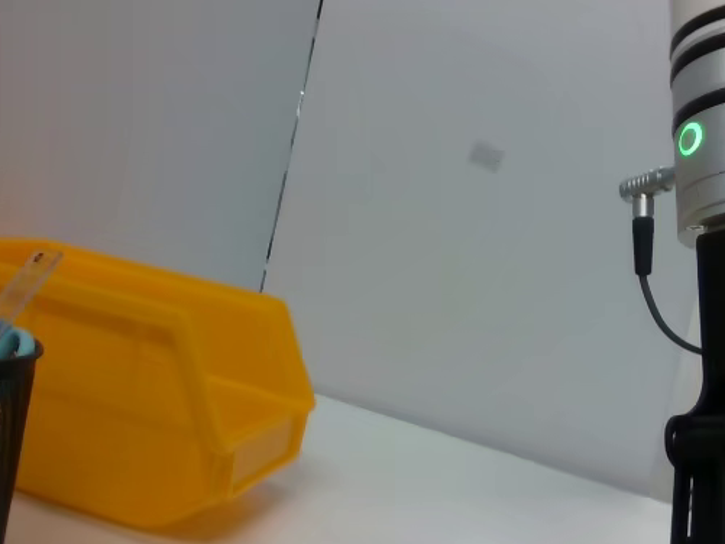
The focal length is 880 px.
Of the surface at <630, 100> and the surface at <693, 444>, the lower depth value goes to the surface at <693, 444>.
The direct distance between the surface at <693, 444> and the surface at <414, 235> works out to 56.1 centimetres.
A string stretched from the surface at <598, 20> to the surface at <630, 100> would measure 7.8 centimetres.
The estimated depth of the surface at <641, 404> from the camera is 79.3 centimetres.
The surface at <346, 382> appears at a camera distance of 88.8 centimetres.
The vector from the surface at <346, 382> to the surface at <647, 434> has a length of 28.7 centimetres.
